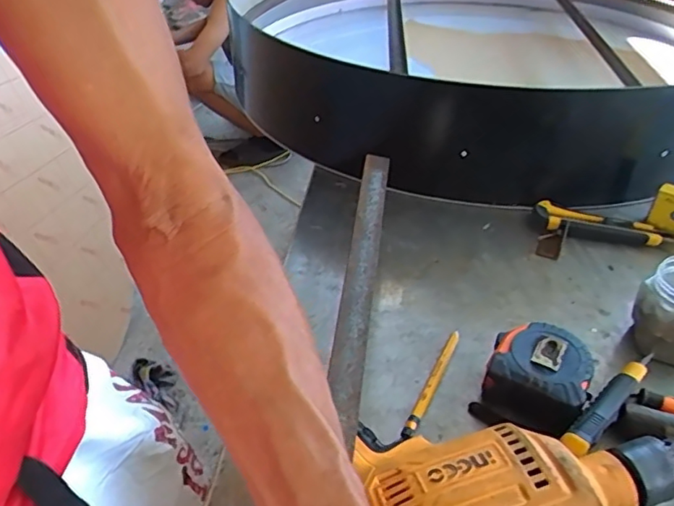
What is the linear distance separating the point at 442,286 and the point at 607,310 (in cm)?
16.6

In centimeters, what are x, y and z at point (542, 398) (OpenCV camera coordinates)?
(16.2, 11.5, 44.8)

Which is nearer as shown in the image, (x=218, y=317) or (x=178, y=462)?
(x=218, y=317)

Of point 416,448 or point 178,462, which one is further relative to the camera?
point 178,462

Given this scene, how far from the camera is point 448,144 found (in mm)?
699

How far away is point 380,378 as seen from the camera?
511mm

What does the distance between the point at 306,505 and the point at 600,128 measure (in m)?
0.567

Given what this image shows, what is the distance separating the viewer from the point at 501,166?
0.695 metres

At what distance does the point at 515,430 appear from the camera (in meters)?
0.395

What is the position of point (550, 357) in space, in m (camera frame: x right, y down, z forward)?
(0.177, 0.086, 0.471)

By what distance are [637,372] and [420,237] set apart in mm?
286

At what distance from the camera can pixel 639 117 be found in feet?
2.181

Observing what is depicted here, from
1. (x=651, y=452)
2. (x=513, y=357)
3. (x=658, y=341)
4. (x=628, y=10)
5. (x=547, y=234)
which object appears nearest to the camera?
(x=651, y=452)

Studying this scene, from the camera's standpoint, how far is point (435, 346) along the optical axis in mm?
543

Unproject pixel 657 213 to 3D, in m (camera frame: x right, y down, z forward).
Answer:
(0.387, -0.048, 0.689)

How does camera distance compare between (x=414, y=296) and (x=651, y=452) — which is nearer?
(x=651, y=452)

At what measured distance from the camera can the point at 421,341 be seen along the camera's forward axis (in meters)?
0.549

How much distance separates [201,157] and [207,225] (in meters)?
0.035

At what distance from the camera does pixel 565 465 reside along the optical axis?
14.63 inches

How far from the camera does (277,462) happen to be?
0.889 ft

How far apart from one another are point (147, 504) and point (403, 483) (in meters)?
0.230

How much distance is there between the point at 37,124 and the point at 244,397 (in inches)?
20.35

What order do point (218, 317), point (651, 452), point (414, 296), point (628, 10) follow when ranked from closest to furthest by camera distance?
point (218, 317) < point (651, 452) < point (414, 296) < point (628, 10)
